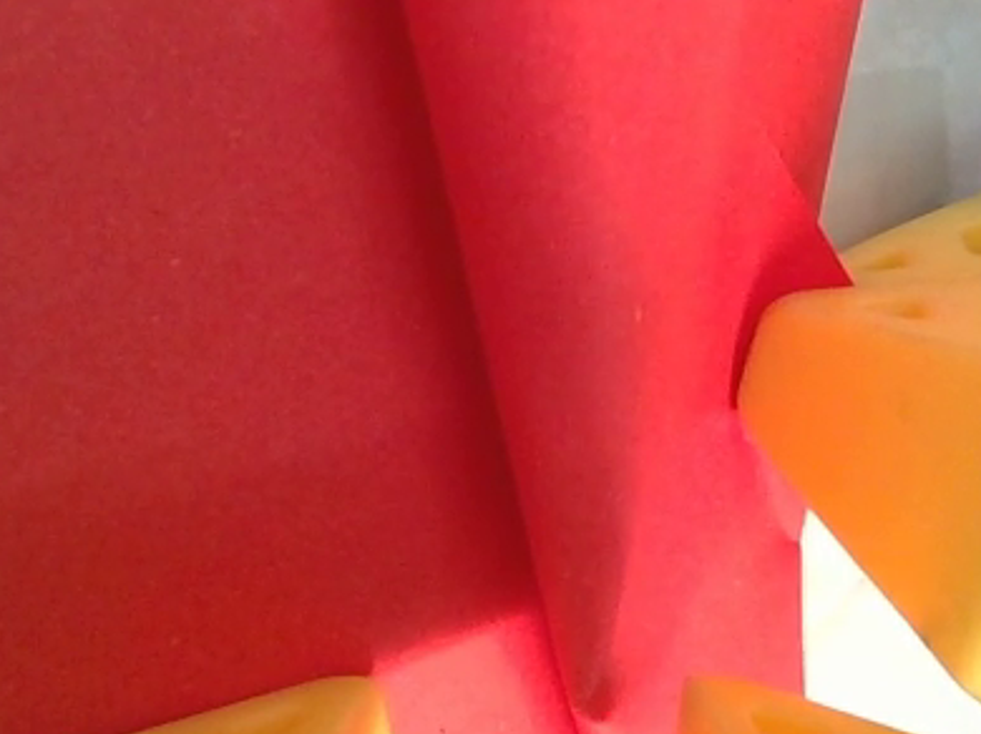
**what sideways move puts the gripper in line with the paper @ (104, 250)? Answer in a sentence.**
To line the gripper up with the paper @ (104, 250), it needs to move 0.029m left.

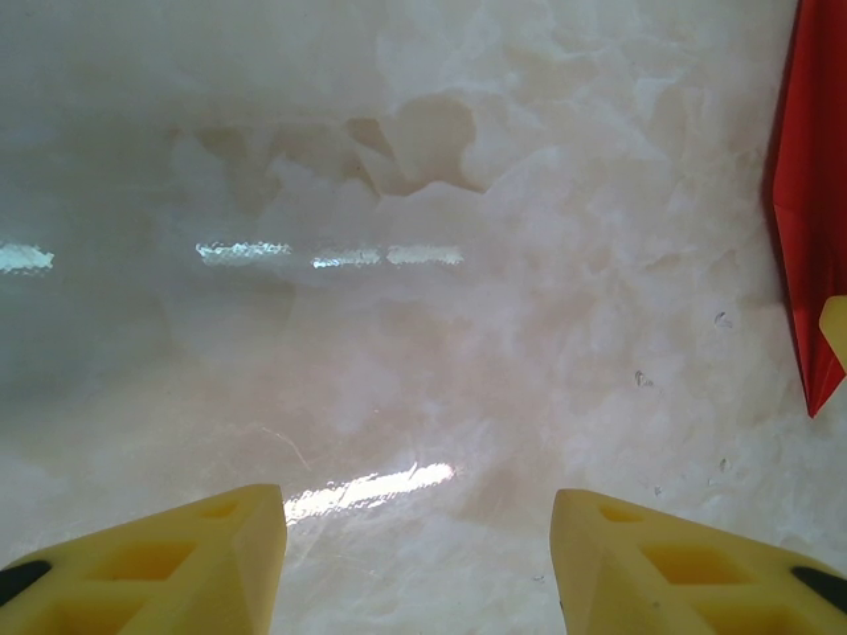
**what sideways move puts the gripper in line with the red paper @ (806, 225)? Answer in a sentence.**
To line the gripper up with the red paper @ (806, 225), it needs to move 0.172m right.

